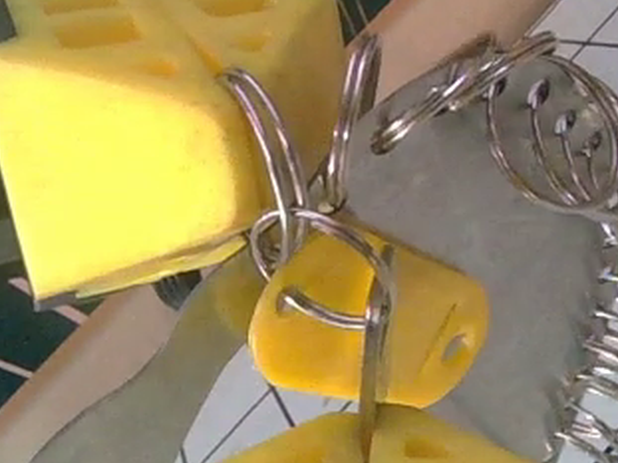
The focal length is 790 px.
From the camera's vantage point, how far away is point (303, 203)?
0.090m

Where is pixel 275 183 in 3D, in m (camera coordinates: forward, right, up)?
(0.087, -0.004, 0.005)

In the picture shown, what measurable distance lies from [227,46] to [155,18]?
14mm

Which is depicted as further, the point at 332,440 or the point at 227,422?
the point at 227,422

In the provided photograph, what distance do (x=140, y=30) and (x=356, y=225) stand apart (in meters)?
0.038

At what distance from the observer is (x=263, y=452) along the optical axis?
82 millimetres

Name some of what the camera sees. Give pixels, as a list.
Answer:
- key [354,320]

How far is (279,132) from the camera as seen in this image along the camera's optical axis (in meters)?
0.087

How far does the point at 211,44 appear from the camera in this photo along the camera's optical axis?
0.095 m

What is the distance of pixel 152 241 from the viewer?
0.307ft

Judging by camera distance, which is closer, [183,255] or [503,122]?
[183,255]

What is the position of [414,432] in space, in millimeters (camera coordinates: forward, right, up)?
(85, 11, -21)

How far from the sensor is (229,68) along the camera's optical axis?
0.090m

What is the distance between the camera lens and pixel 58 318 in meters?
0.772

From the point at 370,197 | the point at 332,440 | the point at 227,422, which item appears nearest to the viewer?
the point at 332,440

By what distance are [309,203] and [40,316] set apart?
727 millimetres

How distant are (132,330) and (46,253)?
716 mm

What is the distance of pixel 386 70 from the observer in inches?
31.49
